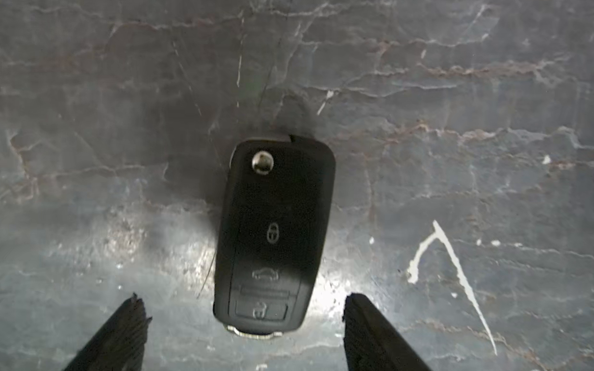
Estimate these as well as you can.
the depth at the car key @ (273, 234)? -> About 0.099 meters
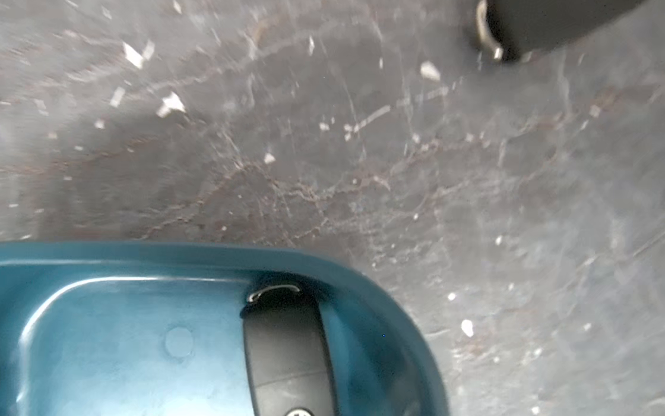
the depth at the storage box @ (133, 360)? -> About 0.150 meters
